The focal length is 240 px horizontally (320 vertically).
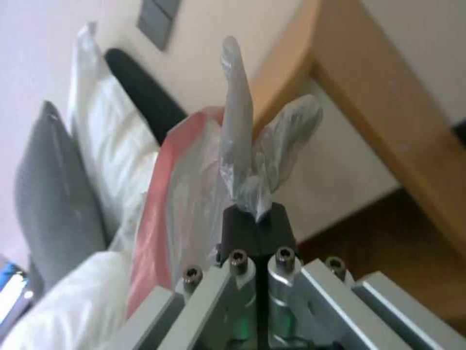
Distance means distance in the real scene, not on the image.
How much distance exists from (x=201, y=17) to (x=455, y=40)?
0.541 m

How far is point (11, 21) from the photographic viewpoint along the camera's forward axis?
32.47 inches

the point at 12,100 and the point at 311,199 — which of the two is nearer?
the point at 311,199

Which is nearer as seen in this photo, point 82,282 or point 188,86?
point 82,282

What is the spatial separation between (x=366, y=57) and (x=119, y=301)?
18.46 inches

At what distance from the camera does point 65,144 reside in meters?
0.645

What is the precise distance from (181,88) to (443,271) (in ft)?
2.280

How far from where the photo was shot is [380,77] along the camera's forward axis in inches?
13.51

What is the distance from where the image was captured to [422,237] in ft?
1.391

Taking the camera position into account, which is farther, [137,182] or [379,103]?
[137,182]

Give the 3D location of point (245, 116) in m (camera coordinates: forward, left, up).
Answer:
(0.128, -0.007, 0.025)

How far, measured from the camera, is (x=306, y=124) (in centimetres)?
13.7

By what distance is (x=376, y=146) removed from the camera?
0.261m

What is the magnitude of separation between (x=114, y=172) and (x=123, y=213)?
91mm

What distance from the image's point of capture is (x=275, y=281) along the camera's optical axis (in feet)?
0.292

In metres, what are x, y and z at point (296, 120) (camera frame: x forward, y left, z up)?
(0.135, -0.036, 0.024)

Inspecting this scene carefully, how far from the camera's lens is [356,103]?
25.0 cm
